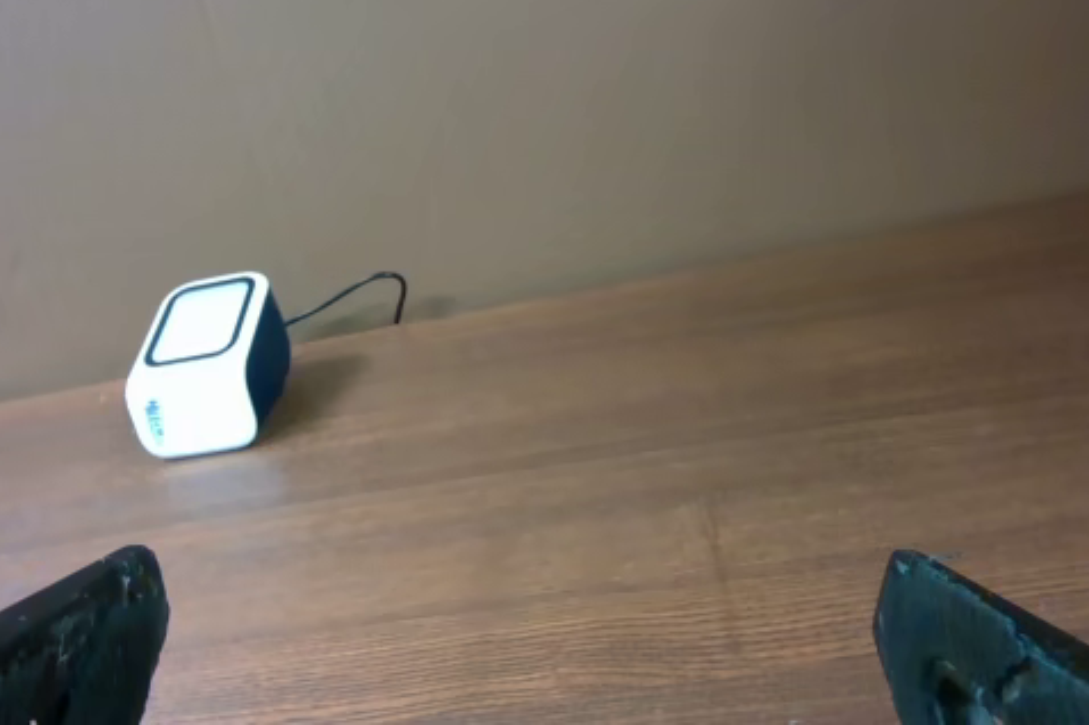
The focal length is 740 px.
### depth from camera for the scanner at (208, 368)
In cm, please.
49.7

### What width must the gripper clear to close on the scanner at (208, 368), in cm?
11.2

